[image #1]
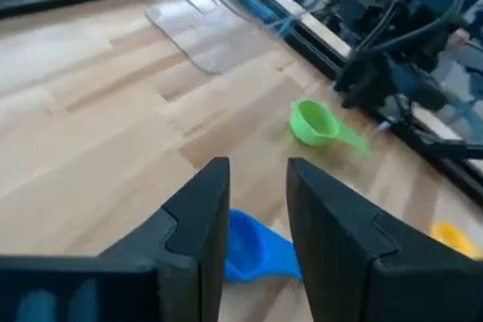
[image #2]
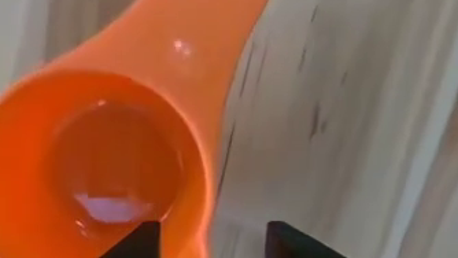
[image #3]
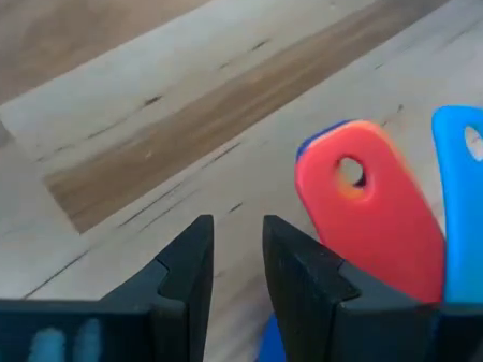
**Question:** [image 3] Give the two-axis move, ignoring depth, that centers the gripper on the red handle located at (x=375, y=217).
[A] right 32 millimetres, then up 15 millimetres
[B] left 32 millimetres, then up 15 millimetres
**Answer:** A

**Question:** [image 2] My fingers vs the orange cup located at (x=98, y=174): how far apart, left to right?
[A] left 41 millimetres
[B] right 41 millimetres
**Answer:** A

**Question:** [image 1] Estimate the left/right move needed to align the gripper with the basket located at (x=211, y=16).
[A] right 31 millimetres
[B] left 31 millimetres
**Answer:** B

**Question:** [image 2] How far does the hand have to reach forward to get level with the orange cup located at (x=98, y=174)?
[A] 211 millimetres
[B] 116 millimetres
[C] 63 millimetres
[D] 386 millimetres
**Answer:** C

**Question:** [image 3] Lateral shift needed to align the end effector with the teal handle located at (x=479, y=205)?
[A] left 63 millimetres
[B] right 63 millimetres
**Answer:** B

